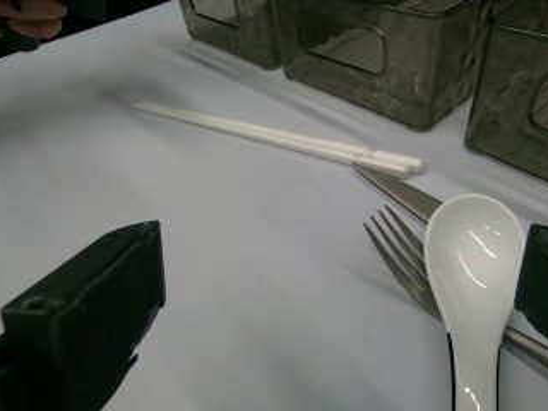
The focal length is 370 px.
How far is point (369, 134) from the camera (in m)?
0.253
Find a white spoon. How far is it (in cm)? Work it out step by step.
Pixel: (473, 235)
Endpoints: (453, 367), (482, 195)
Size in the image = sqrt((482 - 453)**2 + (367 - 195)**2) = 174 px
True size ~ 7.2 cm
Depth = focal length * true size / size in the image = 370 * 7.2 / 174 = 15.3 cm
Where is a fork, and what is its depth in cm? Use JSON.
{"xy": [406, 264], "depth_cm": 17.9}
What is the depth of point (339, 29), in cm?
25.2
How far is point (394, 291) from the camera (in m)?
0.170
